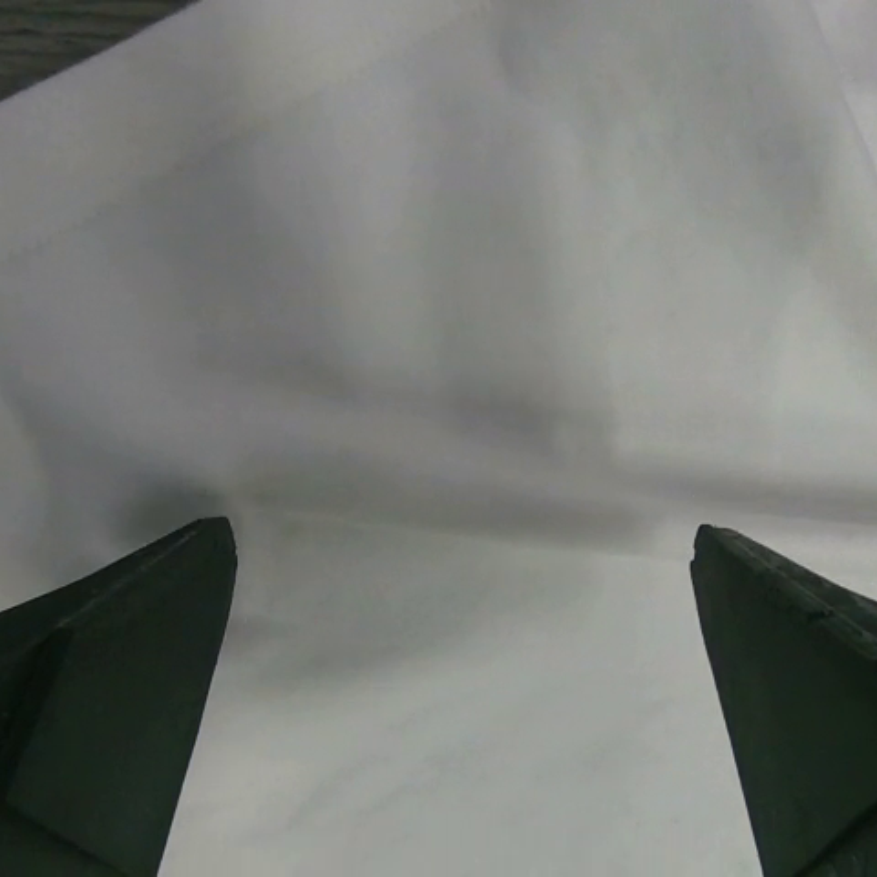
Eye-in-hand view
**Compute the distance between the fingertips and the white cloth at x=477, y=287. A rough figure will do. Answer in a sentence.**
The fingertips are 5 cm from the white cloth at x=477, y=287.

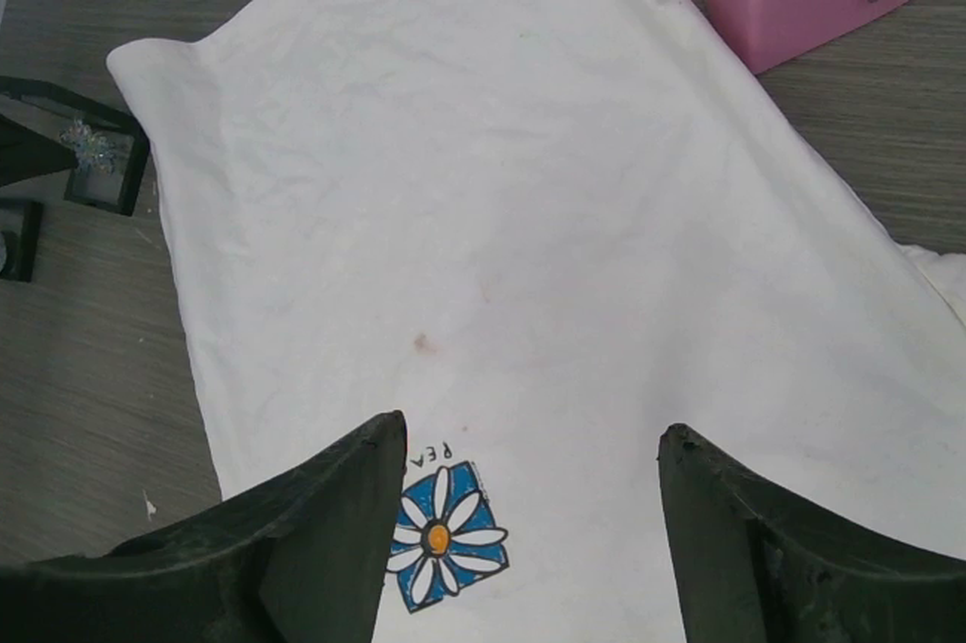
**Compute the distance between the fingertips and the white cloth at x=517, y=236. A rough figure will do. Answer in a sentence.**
The fingertips are 26 cm from the white cloth at x=517, y=236.

